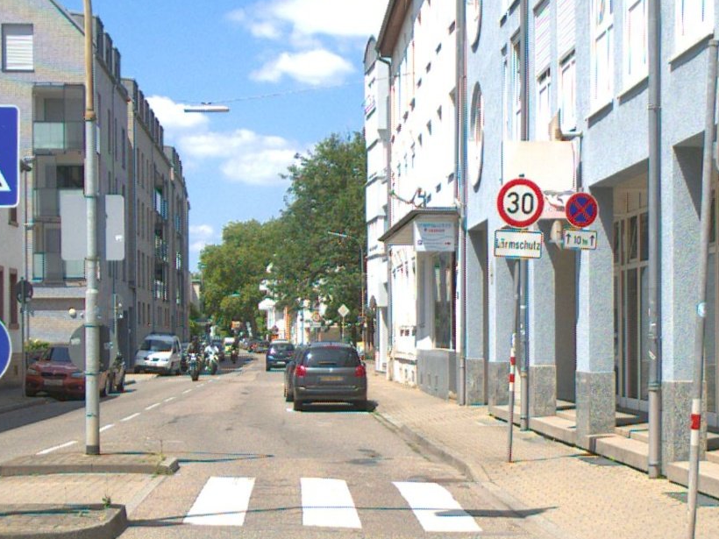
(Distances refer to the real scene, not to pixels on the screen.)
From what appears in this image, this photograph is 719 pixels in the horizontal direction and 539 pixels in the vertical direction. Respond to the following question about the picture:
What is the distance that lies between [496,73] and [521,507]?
1441cm

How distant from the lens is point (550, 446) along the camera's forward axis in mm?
19357

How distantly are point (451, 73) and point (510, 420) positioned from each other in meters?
10.4

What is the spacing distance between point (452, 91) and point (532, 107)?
32.4 feet

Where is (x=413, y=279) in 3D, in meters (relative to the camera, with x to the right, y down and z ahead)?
(1.65, 0.28, 43.07)

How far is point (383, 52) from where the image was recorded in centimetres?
5041

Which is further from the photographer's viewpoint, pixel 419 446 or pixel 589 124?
pixel 419 446

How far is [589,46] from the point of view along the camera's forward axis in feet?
62.3

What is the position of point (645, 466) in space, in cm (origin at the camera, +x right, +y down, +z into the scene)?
(321, 210, 1573)

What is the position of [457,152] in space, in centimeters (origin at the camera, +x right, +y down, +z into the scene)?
(216, -247, 3133)

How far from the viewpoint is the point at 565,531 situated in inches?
464

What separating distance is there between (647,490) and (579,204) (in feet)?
14.0

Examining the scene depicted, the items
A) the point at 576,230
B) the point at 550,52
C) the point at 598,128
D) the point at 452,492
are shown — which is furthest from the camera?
the point at 550,52

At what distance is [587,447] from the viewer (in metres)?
19.0

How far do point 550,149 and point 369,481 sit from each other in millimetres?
5697

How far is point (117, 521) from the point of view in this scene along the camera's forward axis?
36.5ft

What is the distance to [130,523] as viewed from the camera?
11.8 meters

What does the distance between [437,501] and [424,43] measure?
26064mm

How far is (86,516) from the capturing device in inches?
436

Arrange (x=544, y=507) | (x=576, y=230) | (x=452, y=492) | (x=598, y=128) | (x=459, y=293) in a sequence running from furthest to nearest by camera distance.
(x=459, y=293)
(x=598, y=128)
(x=576, y=230)
(x=452, y=492)
(x=544, y=507)

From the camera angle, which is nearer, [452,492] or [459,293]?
[452,492]

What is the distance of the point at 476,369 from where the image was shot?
30589 mm

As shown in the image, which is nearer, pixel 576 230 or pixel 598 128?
pixel 576 230
